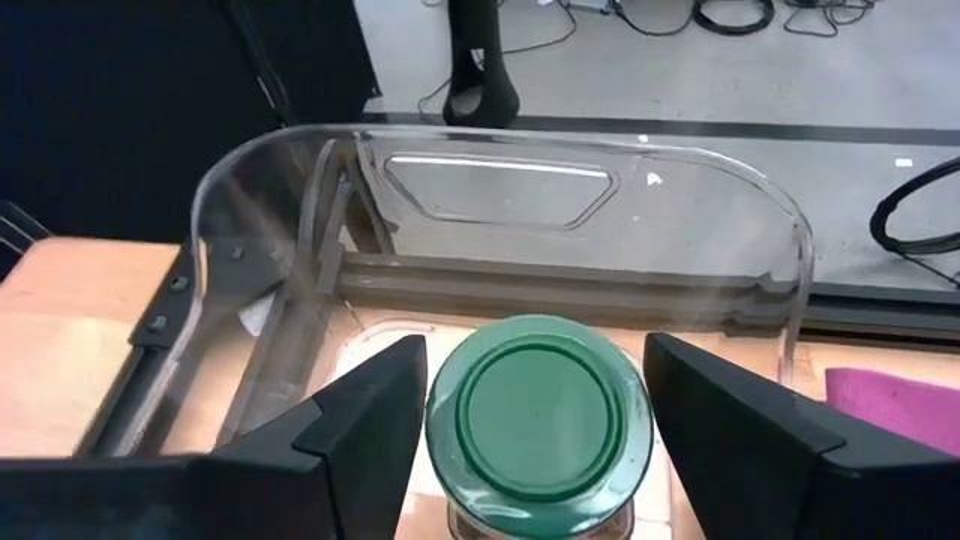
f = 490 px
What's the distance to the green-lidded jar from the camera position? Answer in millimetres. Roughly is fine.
84

